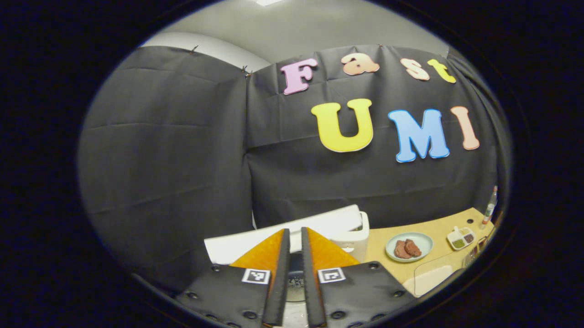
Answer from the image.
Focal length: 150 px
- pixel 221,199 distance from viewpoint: 79 centimetres
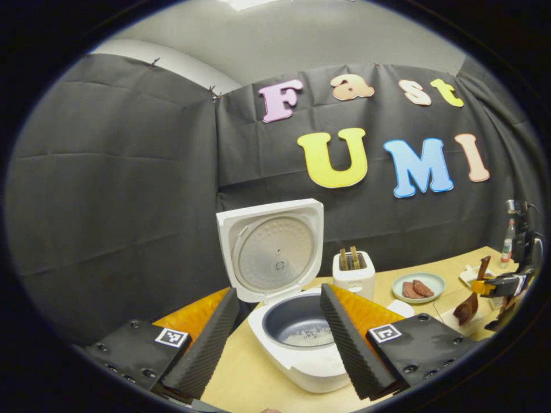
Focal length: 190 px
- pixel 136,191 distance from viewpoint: 60 centimetres
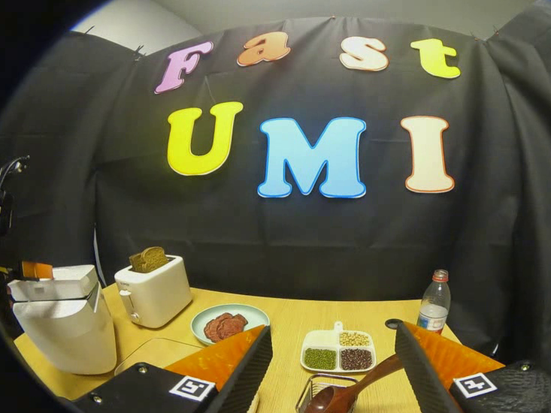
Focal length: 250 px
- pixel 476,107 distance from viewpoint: 55 centimetres
